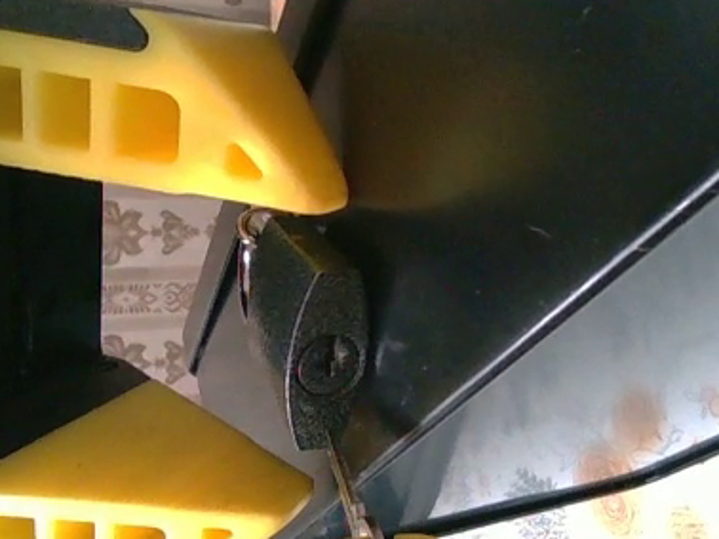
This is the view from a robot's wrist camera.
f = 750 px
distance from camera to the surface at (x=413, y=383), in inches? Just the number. 4.5
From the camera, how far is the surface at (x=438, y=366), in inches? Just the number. 4.3
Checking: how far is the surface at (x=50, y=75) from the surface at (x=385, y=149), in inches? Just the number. 2.0
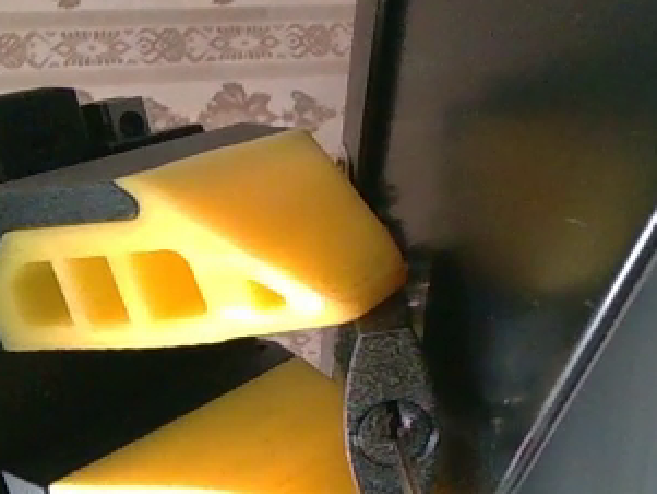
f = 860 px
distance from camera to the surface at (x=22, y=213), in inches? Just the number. 5.3
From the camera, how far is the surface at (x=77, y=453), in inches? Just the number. 6.5
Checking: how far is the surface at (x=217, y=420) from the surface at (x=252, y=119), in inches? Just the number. 26.9
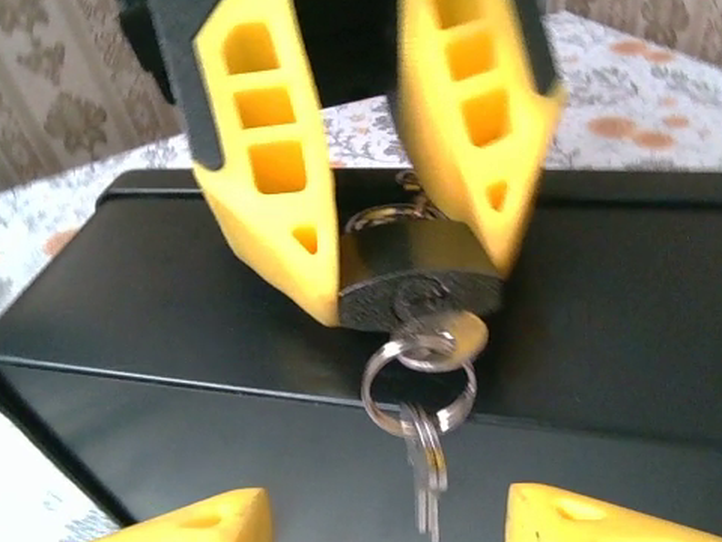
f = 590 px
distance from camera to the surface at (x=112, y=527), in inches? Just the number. 12.0
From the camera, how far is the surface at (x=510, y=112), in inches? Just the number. 4.6
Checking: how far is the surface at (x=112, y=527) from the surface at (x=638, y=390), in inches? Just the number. 11.2
